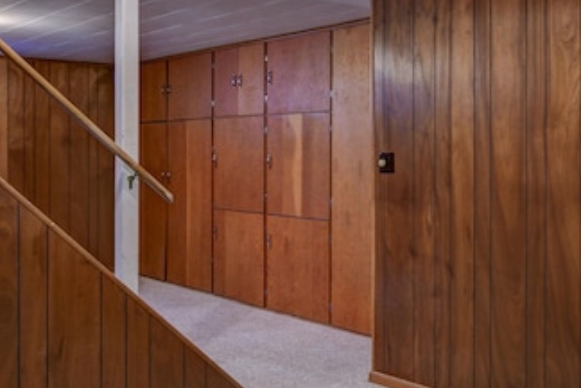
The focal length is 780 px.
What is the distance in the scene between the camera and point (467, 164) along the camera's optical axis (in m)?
3.90

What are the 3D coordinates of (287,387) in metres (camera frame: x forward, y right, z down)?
(4.34, -0.01, 1.07)

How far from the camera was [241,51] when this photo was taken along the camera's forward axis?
6.80 m

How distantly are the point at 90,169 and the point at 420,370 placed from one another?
189 inches

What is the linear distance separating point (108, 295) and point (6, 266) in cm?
40

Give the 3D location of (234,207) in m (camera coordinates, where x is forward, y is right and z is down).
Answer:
(6.98, -0.50, 0.12)

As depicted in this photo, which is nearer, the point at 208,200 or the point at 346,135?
the point at 346,135

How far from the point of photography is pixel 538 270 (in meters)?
3.58

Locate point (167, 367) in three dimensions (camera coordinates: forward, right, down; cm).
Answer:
(312, -49, 69)

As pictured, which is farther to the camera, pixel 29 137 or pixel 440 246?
pixel 29 137

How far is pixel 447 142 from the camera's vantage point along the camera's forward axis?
4.00m

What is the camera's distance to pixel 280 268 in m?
6.44

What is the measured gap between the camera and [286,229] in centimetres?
638

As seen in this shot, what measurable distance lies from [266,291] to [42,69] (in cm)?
328

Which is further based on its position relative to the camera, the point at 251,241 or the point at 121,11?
the point at 251,241

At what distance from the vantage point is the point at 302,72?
615 cm

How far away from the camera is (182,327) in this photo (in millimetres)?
5942

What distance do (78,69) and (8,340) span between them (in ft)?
18.9

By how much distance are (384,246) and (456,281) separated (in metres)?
0.54

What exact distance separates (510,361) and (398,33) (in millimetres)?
1817

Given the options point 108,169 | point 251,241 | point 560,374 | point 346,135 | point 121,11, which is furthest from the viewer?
point 108,169

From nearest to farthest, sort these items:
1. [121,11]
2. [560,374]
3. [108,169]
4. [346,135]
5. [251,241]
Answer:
1. [560,374]
2. [121,11]
3. [346,135]
4. [251,241]
5. [108,169]

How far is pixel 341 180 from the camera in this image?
5.82m
